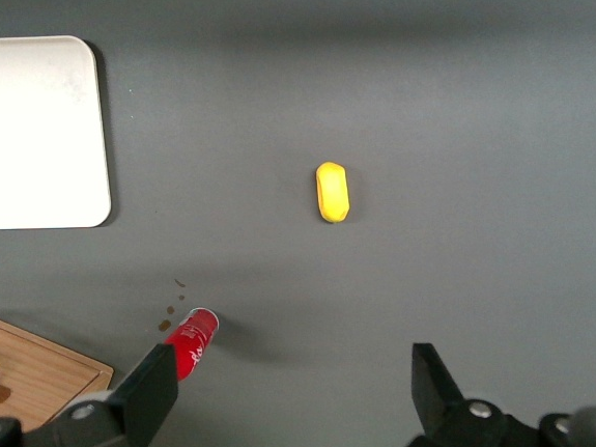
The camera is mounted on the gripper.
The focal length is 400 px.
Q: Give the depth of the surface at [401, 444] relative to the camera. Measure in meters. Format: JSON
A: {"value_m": 0.643}
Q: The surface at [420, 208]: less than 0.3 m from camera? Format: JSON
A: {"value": false}
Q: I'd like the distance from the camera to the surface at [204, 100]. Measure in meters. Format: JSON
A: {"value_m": 0.565}
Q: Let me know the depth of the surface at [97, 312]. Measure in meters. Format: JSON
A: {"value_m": 0.634}
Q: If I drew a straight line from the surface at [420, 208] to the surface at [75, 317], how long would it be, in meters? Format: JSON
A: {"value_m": 0.555}
